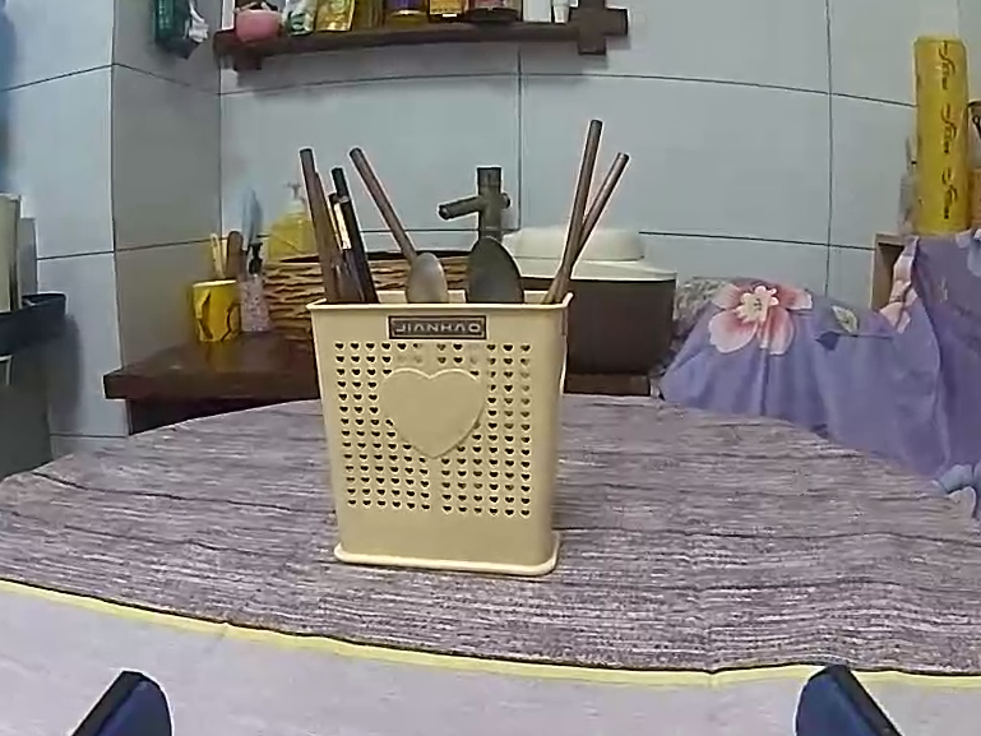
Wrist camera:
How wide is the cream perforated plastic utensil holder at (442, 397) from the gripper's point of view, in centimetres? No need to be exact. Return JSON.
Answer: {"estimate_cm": 13}
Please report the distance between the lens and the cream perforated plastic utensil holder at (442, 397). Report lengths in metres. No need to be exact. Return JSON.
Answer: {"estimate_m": 0.42}
